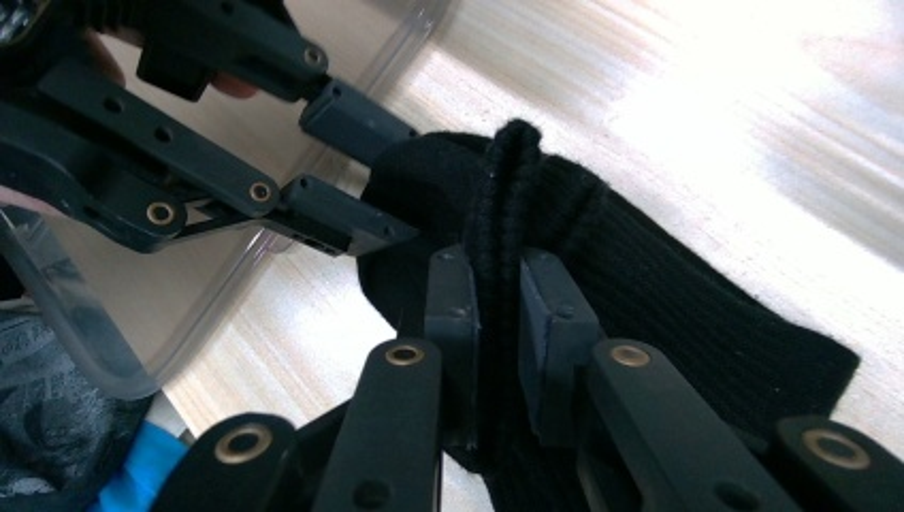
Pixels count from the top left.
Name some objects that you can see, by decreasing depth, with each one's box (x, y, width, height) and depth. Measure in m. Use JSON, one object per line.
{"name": "blue cloth", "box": [90, 422, 98, 90], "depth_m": 0.207}
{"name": "dark gray cloth", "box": [0, 307, 149, 203], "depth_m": 0.207}

